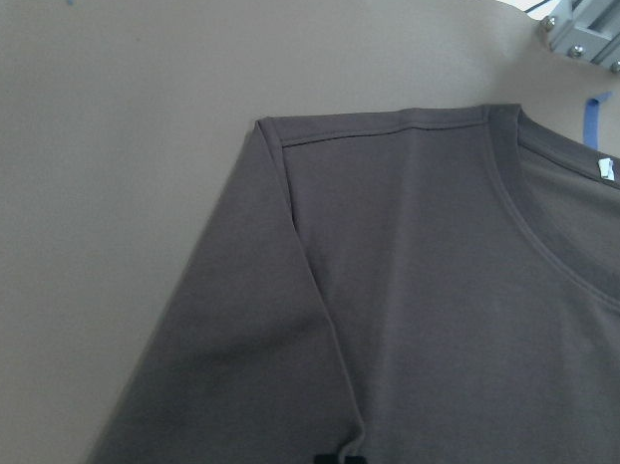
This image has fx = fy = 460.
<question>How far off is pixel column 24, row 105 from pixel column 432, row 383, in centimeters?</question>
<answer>24.1</answer>
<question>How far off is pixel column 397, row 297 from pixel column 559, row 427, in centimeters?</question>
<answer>9.7</answer>
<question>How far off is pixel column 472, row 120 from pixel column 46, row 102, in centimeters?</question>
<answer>23.6</answer>
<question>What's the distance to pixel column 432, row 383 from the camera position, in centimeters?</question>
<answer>21.5</answer>
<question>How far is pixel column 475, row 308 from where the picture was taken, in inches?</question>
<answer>9.2</answer>
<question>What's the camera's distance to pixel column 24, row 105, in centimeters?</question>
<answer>23.1</answer>
